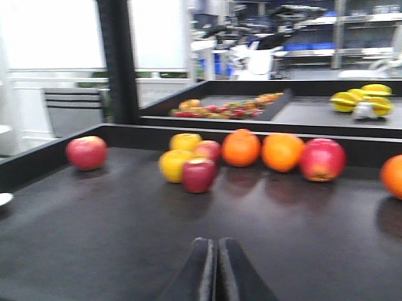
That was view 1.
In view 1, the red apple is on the right.
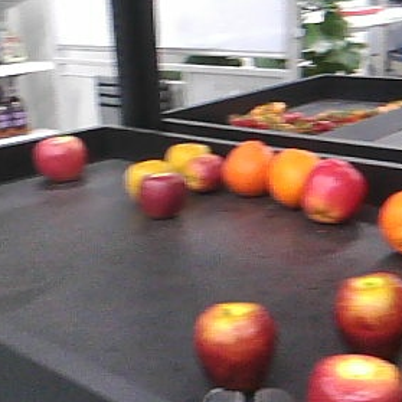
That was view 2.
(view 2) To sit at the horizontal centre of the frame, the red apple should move left.
